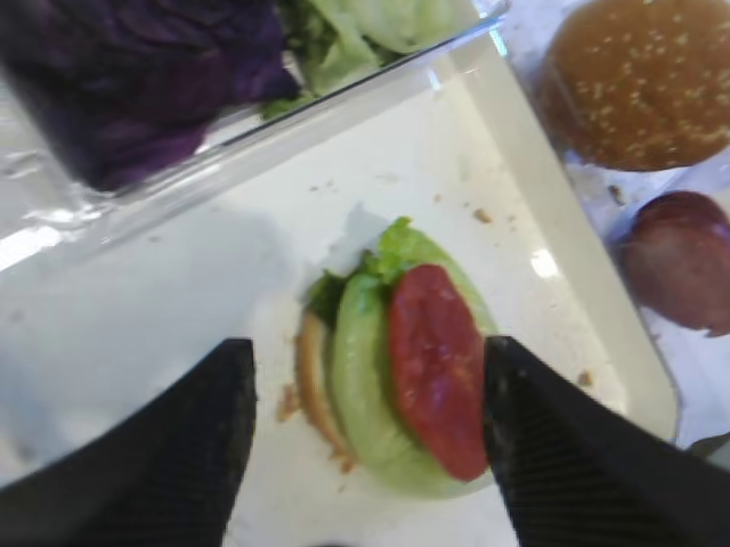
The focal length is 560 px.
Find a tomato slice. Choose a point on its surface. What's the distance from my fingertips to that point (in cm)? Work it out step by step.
Where the fingertips would meet: at (371, 375), depth ≈ 12.1 cm
Tomato slice: at (437, 344), depth ≈ 20.5 cm
Ahead = object depth - fingertip depth = 20.5 - 12.1 = 8.4 cm
Right of the fingertips ≈ 2.5 cm
Down from the fingertips ≈ 0.8 cm
Distance = √(ahead² + right² + down²) = √(8.4² + 2.5² + 0.8²) = 8.8 cm
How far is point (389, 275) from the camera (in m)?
0.211
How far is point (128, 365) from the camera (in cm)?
19.3
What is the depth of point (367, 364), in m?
0.199
